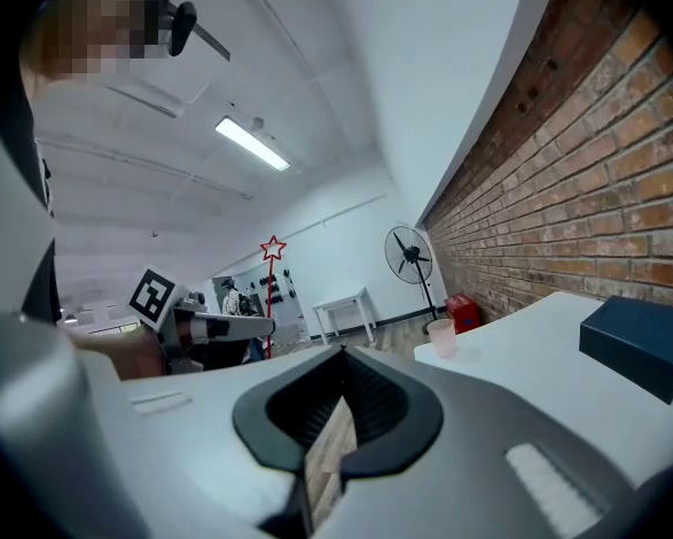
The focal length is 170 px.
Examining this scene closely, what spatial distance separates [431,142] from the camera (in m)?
0.76

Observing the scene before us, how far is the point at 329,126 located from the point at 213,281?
202.61 inches

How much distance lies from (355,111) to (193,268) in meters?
6.00

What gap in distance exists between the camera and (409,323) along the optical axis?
8.348 ft

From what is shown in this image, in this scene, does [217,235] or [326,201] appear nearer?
[326,201]

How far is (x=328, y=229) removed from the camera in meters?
3.05

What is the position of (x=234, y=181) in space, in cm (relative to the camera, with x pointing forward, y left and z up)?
(291.1, 202.4, 170.5)

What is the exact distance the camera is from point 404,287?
2.69 meters

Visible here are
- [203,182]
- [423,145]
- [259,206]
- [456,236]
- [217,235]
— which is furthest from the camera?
[217,235]

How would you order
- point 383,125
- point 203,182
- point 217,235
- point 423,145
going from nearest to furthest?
point 423,145 < point 383,125 < point 203,182 < point 217,235

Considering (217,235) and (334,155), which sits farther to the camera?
(217,235)

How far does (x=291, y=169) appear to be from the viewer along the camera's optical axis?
304.9 centimetres

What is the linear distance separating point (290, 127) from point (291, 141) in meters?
0.28

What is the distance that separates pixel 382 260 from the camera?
2773mm

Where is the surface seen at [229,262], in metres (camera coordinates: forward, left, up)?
(4.016, 2.705, 0.176)

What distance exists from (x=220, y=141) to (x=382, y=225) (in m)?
2.82

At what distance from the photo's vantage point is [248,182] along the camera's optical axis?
10.222 ft

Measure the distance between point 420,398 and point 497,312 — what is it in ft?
4.51

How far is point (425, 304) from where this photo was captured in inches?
102.55

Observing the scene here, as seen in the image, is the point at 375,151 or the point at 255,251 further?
the point at 255,251

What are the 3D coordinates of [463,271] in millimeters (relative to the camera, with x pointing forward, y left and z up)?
(1369, -1175, -22)

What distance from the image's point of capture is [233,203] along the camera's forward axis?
3.80 m

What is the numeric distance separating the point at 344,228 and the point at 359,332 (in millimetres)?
1844
